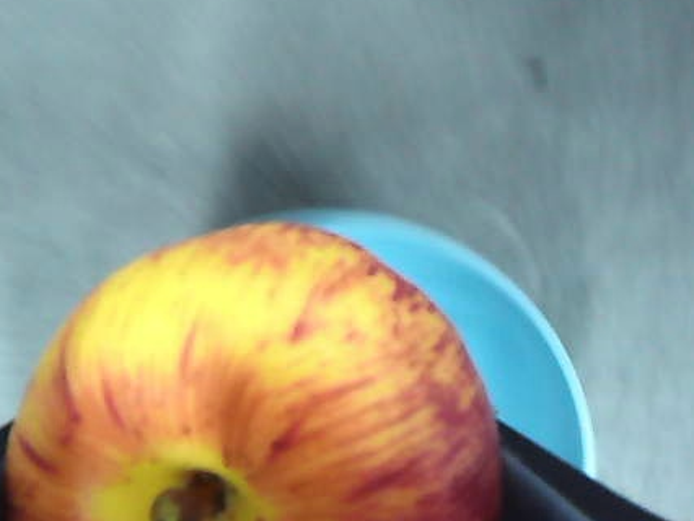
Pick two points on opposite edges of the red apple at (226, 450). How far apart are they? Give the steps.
Actual size ≈ 6.4 cm
Opposite edges: (7, 450), (497, 450)
Apparent size = 497 - 7 = 490 px
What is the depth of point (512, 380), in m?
0.186
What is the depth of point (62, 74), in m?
0.225
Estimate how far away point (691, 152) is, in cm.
22.1
